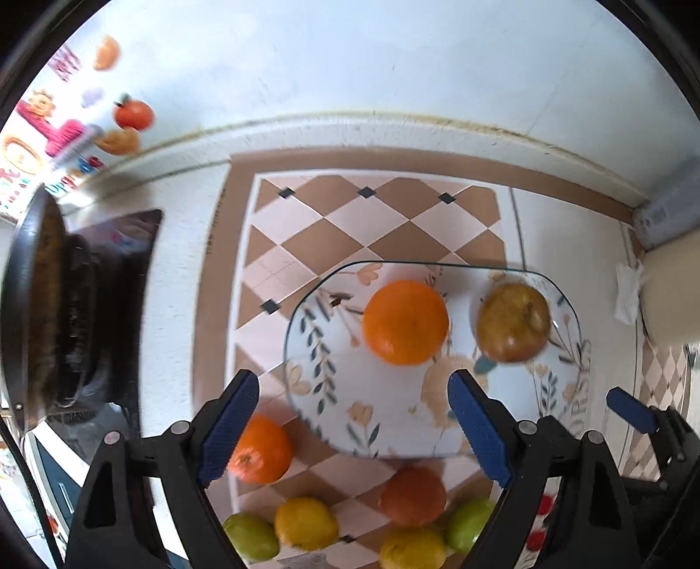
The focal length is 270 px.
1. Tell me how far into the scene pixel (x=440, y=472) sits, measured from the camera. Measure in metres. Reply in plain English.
The depth is 0.206m.
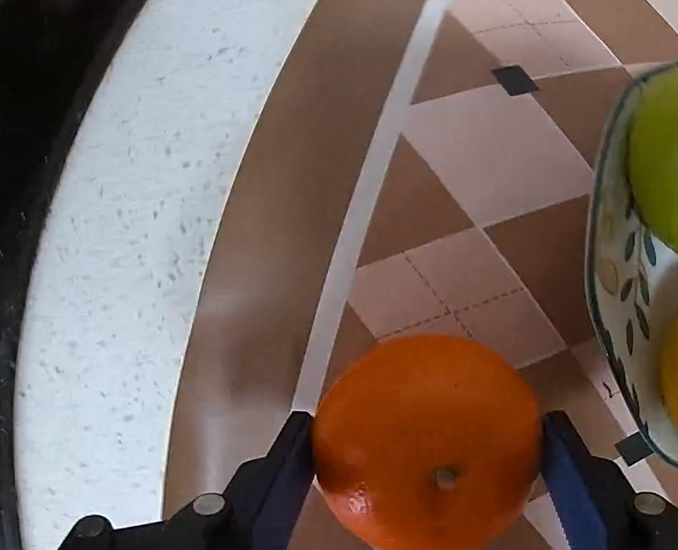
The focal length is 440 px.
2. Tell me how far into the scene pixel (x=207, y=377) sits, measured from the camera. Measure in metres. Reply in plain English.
The depth is 0.144m.
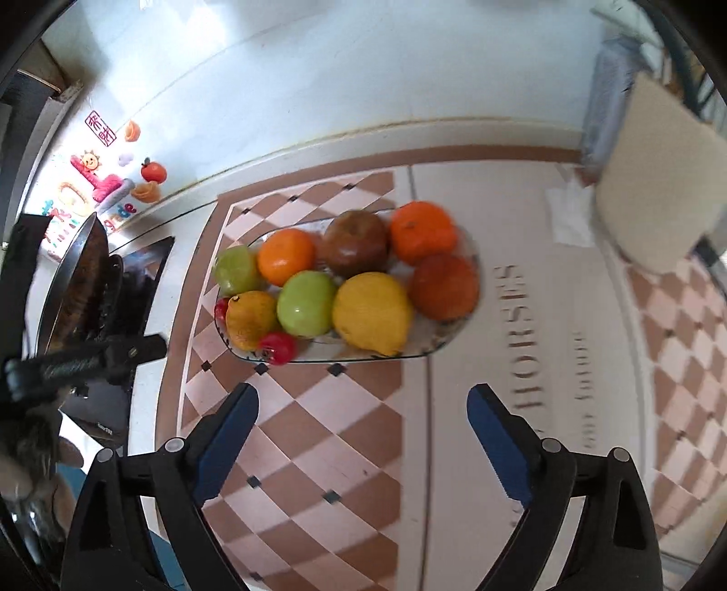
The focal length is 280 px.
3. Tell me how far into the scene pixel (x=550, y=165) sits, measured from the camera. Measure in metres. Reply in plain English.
The depth is 0.298m.
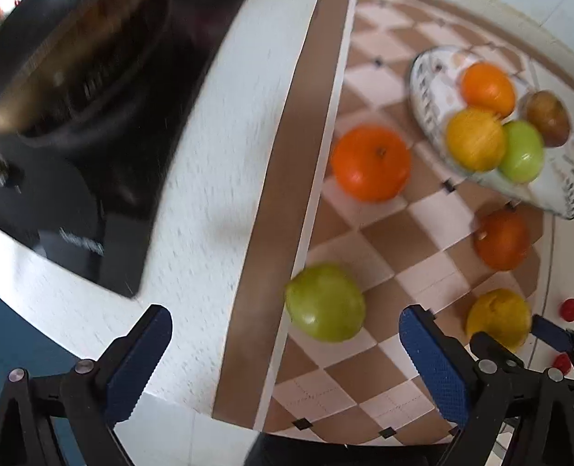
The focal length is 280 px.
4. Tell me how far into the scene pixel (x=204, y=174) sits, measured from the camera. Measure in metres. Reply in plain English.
The depth is 0.241m.
